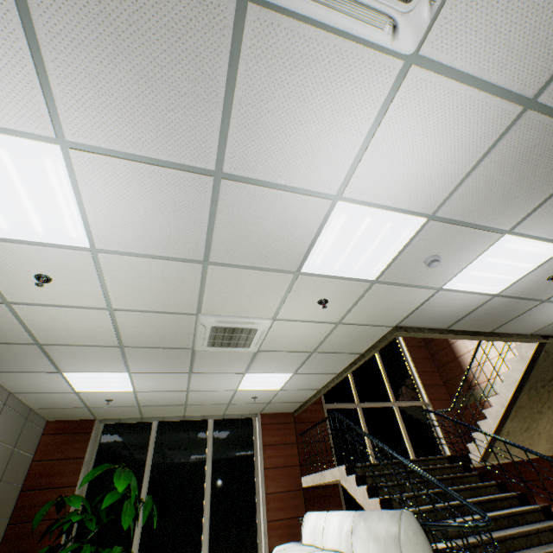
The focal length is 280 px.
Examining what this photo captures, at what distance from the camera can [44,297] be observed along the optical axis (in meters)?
2.98

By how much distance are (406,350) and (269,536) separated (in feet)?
24.4

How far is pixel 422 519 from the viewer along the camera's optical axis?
3.67m

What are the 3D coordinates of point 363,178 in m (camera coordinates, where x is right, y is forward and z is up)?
(0.70, 2.23, 0.79)

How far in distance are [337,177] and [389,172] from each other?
420 millimetres

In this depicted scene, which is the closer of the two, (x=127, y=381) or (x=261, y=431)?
(x=127, y=381)

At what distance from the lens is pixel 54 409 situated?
5816mm

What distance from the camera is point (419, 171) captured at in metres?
2.23

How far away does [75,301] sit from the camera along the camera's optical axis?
3.08 metres

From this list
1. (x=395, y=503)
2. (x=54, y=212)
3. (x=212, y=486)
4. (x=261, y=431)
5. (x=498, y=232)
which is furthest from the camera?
(x=261, y=431)

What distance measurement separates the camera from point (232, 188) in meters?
2.19

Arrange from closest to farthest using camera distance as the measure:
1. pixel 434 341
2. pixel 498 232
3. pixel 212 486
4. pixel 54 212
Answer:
pixel 54 212 < pixel 498 232 < pixel 212 486 < pixel 434 341

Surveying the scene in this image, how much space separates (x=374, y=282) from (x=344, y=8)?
262 cm

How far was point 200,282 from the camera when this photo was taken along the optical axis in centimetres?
307

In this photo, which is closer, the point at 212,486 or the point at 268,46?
the point at 268,46

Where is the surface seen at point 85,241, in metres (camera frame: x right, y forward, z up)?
(-1.69, 2.45, 0.31)

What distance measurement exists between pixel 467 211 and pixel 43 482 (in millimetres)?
8786

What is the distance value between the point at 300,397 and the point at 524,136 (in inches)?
255

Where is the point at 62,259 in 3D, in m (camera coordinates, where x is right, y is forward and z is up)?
(-2.00, 2.59, 0.16)

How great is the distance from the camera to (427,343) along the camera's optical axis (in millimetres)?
11039

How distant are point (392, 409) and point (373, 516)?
592cm

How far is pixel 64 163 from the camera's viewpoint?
1908 millimetres

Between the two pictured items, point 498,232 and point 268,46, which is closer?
point 268,46
